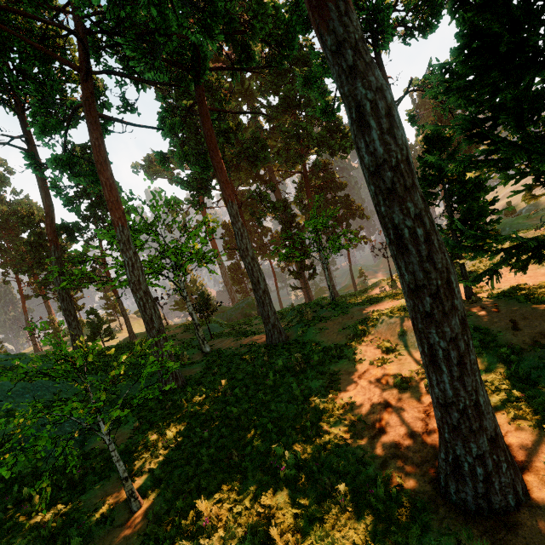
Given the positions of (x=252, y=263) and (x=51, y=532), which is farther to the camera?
(x=252, y=263)

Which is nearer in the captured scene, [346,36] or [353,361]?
[346,36]

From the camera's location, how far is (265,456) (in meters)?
7.93

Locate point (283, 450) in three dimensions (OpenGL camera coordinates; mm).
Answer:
(293, -4902, -7488)

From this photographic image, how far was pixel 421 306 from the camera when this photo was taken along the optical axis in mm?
4660

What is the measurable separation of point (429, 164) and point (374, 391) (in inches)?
434

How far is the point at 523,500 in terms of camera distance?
4699 millimetres

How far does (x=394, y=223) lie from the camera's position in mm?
4516

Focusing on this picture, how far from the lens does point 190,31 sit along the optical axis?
9.70 m

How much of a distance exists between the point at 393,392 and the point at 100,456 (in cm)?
1099

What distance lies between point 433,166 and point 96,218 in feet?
115

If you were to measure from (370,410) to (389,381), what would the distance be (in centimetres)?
149

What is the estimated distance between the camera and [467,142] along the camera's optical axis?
630cm

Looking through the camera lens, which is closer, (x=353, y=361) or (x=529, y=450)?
(x=529, y=450)

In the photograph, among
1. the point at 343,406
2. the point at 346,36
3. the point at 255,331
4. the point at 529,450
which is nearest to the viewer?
the point at 346,36

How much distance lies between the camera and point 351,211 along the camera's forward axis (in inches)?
1671

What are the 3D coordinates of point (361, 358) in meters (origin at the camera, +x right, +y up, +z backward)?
(3.77, -3.66, -11.54)

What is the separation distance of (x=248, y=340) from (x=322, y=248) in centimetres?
861

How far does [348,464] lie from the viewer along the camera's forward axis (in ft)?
22.2

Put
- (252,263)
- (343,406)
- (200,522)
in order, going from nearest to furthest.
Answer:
1. (200,522)
2. (343,406)
3. (252,263)

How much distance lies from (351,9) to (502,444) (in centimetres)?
791

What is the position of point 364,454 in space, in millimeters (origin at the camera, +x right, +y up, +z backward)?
(2311, -4590, -6879)

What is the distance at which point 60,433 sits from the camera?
11578 millimetres
